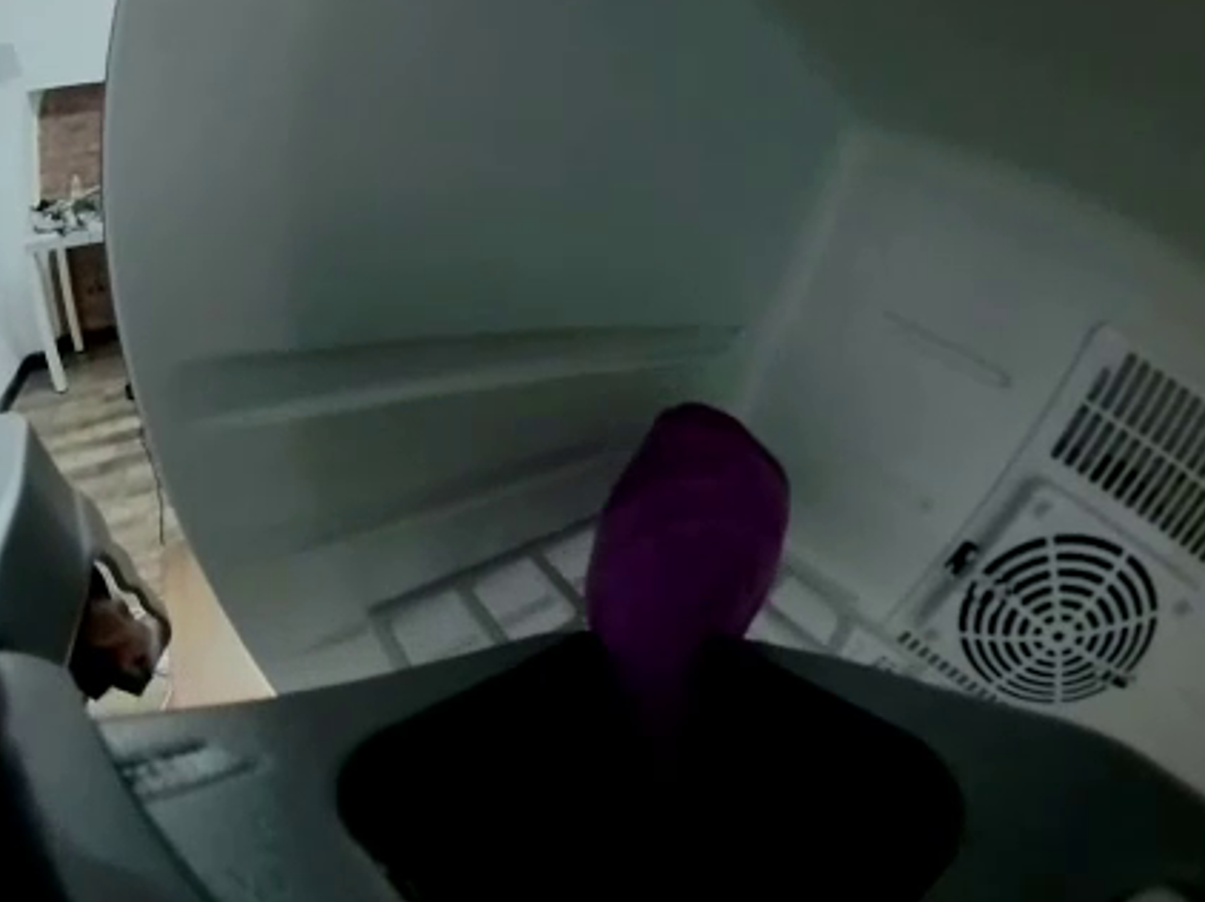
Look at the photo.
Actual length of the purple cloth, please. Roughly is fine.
The longest measurement of the purple cloth is around 7 cm.
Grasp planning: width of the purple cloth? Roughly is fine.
To fit around the purple cloth, the fingers should spread 5 cm.
